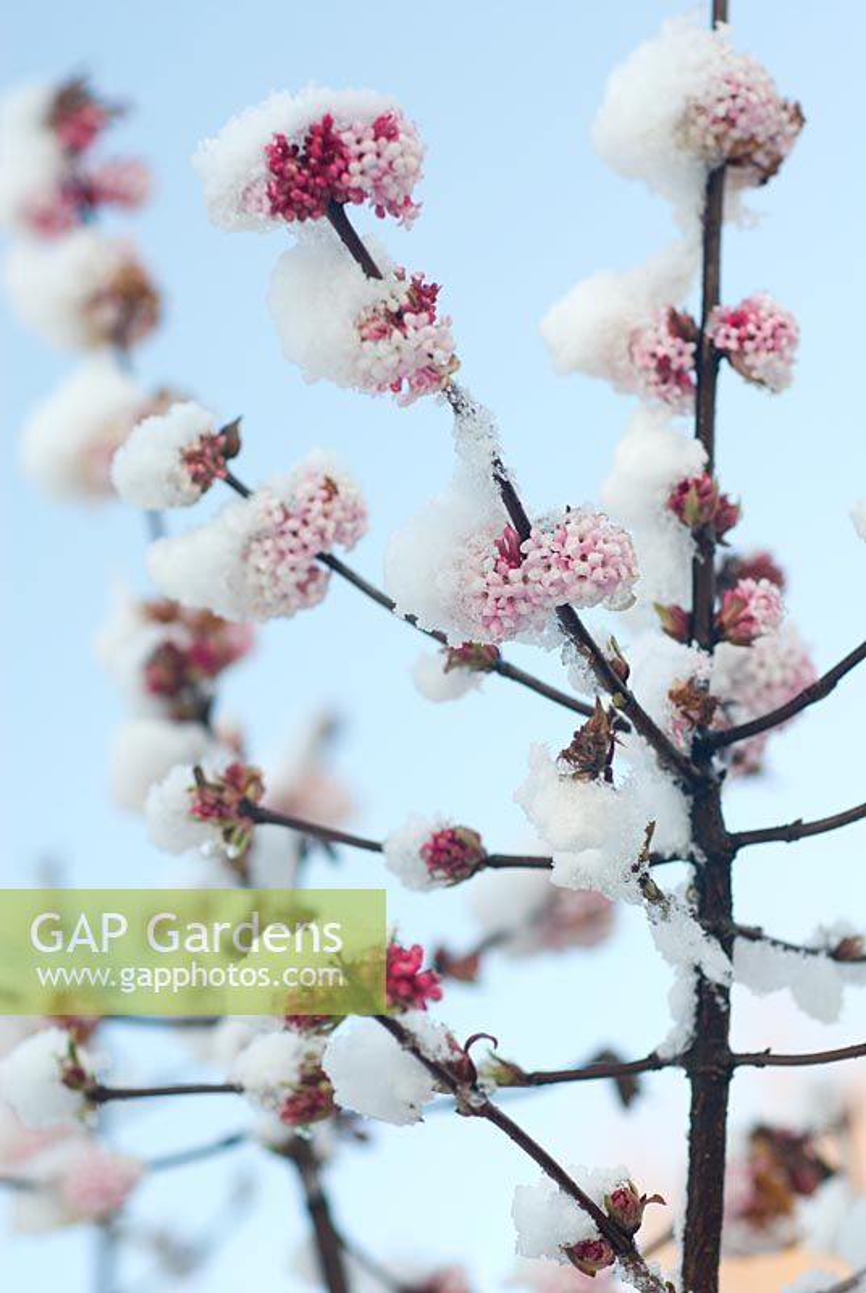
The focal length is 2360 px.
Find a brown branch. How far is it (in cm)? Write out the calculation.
Location: (596, 1070)
Opposite edges: (508, 1083), (682, 1061)
Apparent size = sqrt((682 - 508)^2 + (1083 - 1061)^2) = 175 px
Real size ≈ 5.2 cm
Distance from the camera = focal length * real size / apparent size = 2360 * 5.2 / 175 = 70.1 cm
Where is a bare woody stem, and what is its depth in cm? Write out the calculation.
Location: (374, 842)
Opposite edges: (244, 813), (548, 868)
Apparent size = sqrt((548 - 244)^2 + (868 - 813)^2) = 309 px
Real size ≈ 10.1 cm
Distance from the camera = focal length * real size / apparent size = 2360 * 10.1 / 309 = 77.1 cm
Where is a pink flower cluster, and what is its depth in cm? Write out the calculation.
Location: (548, 571)
Opposite edges: (469, 595), (632, 547)
Apparent size = sqrt((632 - 469)^2 + (595 - 547)^2) = 170 px
Real size ≈ 4.3 cm
Distance from the camera = focal length * real size / apparent size = 2360 * 4.3 / 170 = 59.7 cm
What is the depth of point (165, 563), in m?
0.802
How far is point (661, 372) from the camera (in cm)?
79.9
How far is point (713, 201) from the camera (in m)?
0.814
